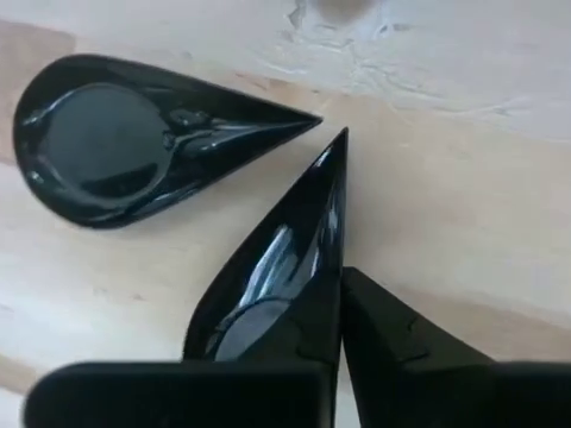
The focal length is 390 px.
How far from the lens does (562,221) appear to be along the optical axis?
0.11 metres

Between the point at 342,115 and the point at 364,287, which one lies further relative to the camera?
the point at 342,115

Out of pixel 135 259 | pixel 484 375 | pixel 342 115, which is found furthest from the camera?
pixel 135 259

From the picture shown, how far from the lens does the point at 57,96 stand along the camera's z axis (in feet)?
0.40

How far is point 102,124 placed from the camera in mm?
120

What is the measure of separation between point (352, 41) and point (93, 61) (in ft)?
0.25

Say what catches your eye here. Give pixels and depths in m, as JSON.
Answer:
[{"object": "teardrop-shaped plate", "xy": [277, 268], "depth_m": 0.116}]

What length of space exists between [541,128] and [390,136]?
42 millimetres

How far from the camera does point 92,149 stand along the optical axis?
122 millimetres

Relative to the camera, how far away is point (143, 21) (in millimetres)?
124

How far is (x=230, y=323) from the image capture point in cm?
12.0

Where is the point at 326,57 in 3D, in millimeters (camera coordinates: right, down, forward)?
(12, -46, 114)

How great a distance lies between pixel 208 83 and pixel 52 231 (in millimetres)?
84

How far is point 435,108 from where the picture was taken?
0.365 feet

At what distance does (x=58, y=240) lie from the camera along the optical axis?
14.7 centimetres

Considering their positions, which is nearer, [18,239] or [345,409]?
[345,409]

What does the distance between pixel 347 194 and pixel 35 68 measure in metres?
0.11

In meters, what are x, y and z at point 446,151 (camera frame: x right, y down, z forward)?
(0.048, -0.019, 0.113)
